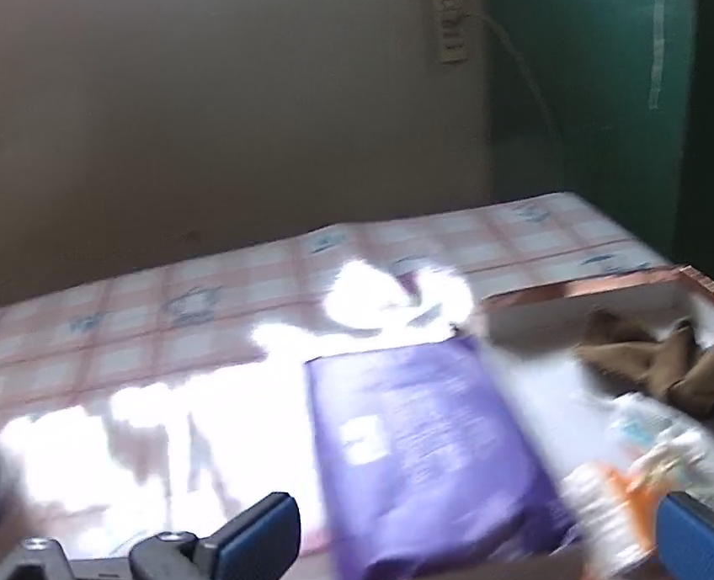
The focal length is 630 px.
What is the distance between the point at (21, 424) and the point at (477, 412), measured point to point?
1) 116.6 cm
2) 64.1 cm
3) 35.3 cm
3

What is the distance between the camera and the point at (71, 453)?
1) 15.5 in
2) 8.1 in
1

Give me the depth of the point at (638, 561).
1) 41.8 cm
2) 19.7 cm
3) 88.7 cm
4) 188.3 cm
2

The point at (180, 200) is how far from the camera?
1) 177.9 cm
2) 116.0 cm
2

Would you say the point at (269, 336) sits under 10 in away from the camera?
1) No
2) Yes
1

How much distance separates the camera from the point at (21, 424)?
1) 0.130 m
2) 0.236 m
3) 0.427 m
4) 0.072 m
3

